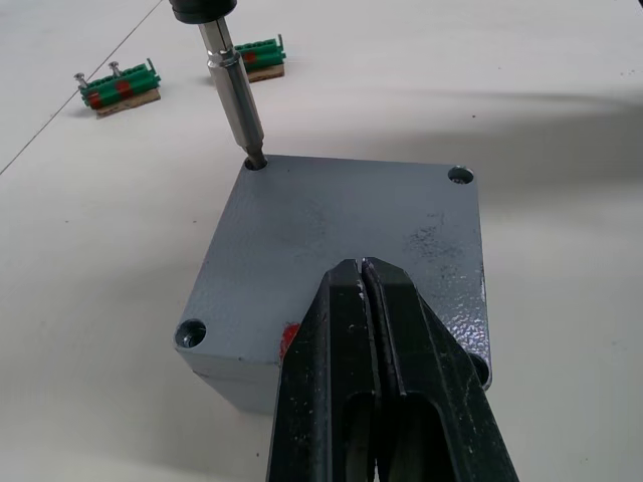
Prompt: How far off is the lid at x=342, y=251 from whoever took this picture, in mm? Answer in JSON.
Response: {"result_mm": 109}

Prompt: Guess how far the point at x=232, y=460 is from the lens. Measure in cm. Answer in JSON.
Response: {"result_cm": 13.2}

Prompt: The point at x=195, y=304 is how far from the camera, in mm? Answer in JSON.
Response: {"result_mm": 102}

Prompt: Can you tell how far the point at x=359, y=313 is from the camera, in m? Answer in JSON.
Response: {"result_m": 0.075}

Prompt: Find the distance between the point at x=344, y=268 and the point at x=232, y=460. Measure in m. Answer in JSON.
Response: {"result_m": 0.083}

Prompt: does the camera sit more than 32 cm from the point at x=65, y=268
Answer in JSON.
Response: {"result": false}

